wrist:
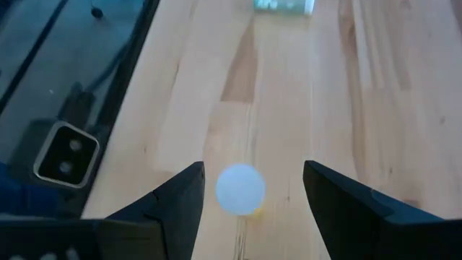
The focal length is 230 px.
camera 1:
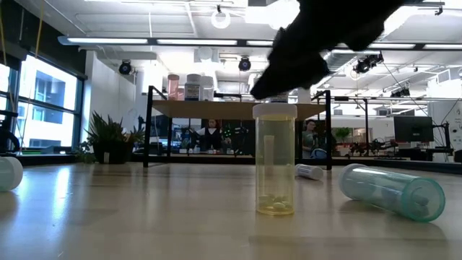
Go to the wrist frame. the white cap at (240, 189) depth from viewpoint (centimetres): 12.5
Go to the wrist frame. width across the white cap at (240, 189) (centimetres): 2.7
